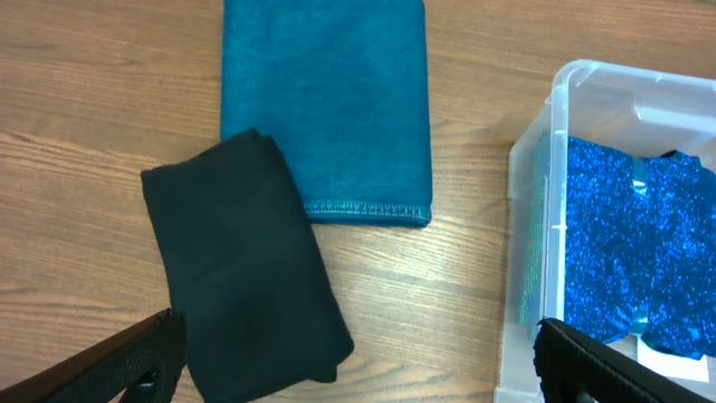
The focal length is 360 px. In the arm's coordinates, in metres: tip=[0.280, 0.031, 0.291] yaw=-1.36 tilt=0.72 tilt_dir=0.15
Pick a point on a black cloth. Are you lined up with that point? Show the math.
Black cloth: at (241, 263)
Where the gripper would land if it went straight down: (344, 308)
Gap right in the picture ≈ -0.096 m
Gap up in the picture ≈ 0.040 m
Picture right, in the arm's axes = (cos(yaw), sin(yaw)) = (cos(-1.36), sin(-1.36)) = (0.209, -0.978)
Picture up, in the arm's axes = (-sin(yaw), cos(yaw)) = (0.978, 0.209)
Move = gap right · picture right + gap up · picture up = -0.096 · (0.209, -0.978) + 0.040 · (0.978, 0.209) = (0.019, 0.102) m
New position = tip + move = (0.280, 0.031) + (0.019, 0.102) = (0.299, 0.133) m
Length of the move = √(0.019² + 0.102²) = 0.104 m
Lined up (within 0.02 m)? 0.104 ≥ 0.02, so no
